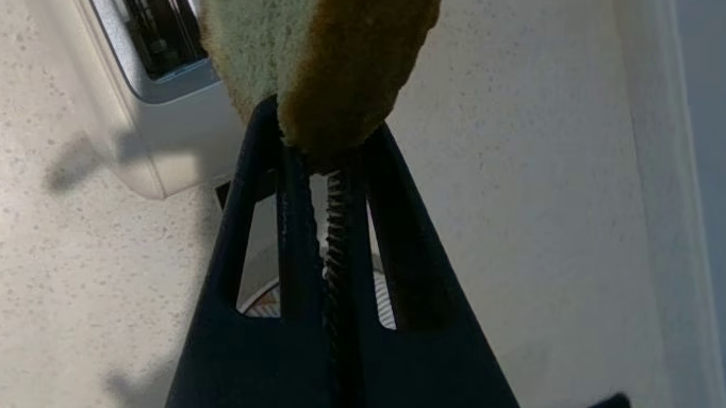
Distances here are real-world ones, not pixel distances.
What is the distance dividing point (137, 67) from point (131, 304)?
0.232m

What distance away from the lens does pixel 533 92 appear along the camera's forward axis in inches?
23.64

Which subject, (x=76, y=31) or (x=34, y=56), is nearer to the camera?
(x=76, y=31)

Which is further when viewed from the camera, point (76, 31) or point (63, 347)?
point (63, 347)

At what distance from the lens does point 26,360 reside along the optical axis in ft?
1.465

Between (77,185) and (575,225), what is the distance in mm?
423

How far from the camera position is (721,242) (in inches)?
24.93

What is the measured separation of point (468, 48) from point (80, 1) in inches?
14.04

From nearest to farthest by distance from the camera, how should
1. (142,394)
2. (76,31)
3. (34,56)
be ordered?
(76,31)
(34,56)
(142,394)

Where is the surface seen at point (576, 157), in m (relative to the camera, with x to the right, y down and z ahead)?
(0.180, -0.042, 0.631)

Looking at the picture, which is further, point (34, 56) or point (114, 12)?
point (34, 56)

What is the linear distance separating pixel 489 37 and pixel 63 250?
367 mm

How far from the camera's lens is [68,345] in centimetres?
45.8

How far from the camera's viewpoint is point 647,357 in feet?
2.301

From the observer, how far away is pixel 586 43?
61.7 centimetres

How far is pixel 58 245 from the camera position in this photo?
0.443 meters

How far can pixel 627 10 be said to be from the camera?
0.620 m

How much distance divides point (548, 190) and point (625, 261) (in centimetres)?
11.0

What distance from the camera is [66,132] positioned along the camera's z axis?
431 mm

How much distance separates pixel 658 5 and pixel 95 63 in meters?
0.486

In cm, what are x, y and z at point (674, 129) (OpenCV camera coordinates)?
(25.8, -6.5, 62.9)

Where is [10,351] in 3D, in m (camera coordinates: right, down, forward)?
(-0.236, 0.099, 0.440)

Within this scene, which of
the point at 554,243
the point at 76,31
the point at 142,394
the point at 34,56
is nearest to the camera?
the point at 76,31
